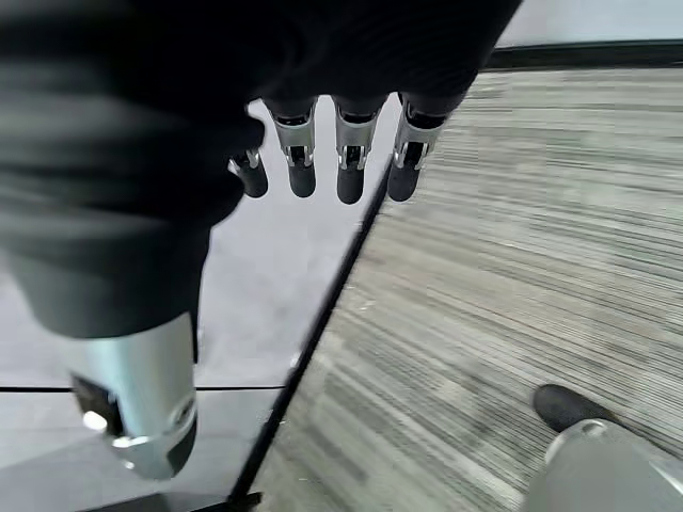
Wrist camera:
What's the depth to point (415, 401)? approx. 72.7 centimetres
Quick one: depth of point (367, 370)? approx. 81.5 centimetres
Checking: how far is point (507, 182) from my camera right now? approx. 73.5 centimetres
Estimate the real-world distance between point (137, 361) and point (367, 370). approx. 79.8 centimetres
